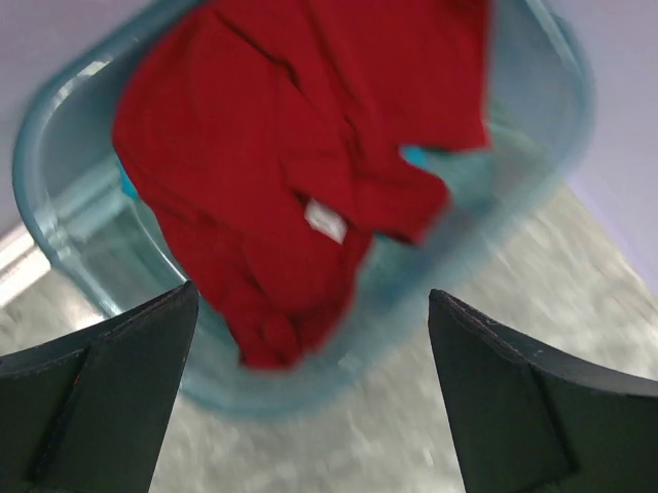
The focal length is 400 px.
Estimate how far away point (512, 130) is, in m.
0.375
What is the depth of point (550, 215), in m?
0.379
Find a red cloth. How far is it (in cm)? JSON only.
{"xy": [265, 107], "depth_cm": 24.0}
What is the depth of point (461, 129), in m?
0.339
